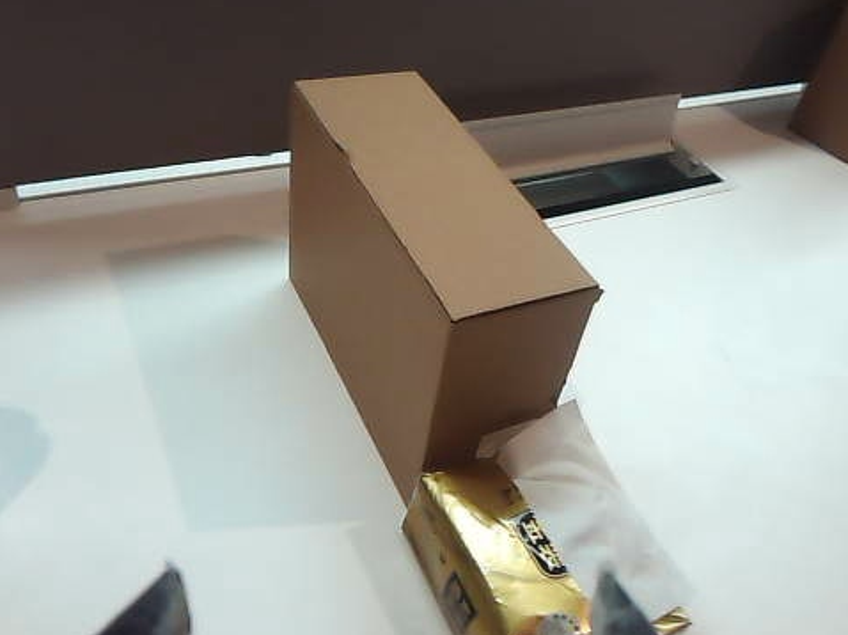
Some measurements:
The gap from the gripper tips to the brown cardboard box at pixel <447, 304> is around 11.7 inches.
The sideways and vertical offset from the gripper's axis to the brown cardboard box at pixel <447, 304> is 0.1 inches to the left and 4.8 inches down.
